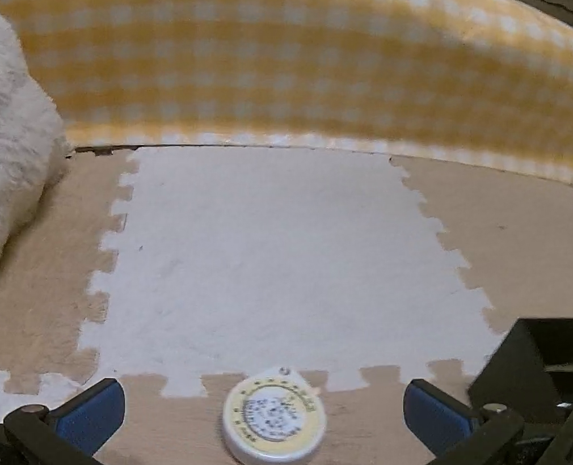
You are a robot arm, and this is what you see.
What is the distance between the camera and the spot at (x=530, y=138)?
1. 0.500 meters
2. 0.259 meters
1. 0.500 meters

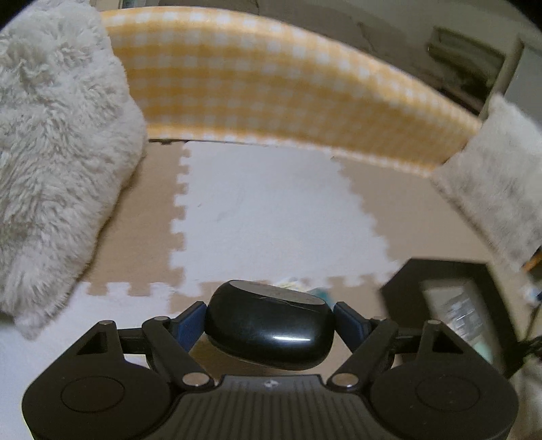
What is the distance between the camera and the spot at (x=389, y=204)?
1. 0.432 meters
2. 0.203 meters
1. 0.432 meters

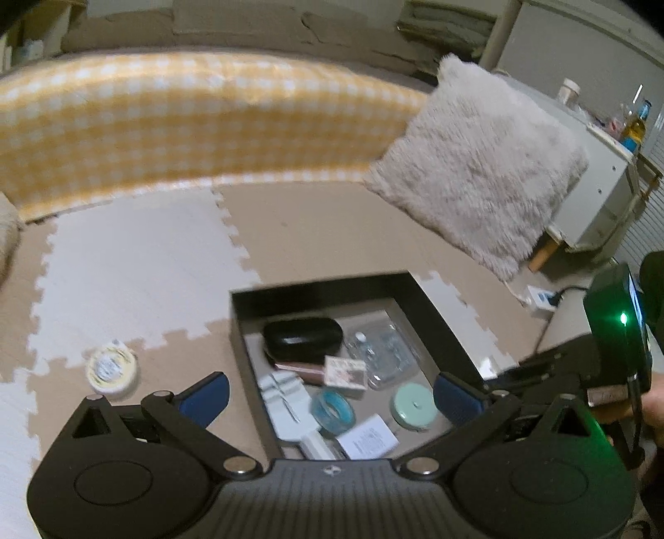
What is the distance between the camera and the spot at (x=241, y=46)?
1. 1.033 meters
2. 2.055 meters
1. 1.033 meters

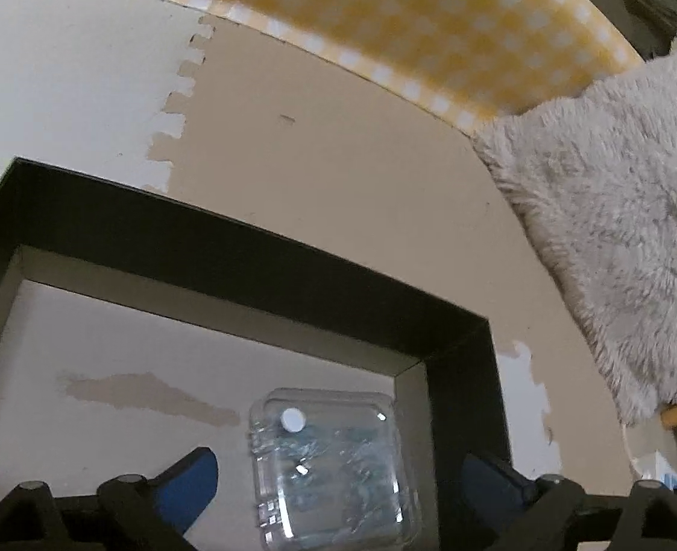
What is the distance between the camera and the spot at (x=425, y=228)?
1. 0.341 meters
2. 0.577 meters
1. 0.341 meters

